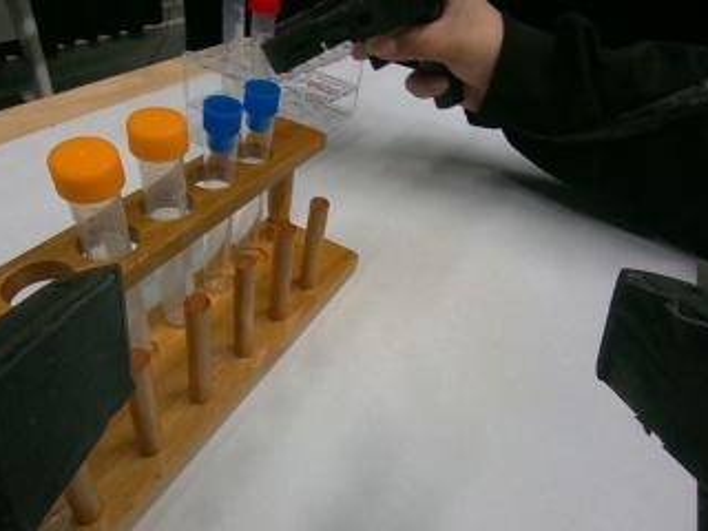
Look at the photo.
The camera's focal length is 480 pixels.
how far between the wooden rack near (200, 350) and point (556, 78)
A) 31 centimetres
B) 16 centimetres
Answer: A
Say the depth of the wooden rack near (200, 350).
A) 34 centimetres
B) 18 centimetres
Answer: B
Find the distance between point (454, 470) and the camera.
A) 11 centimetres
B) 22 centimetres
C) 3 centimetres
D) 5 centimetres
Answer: B
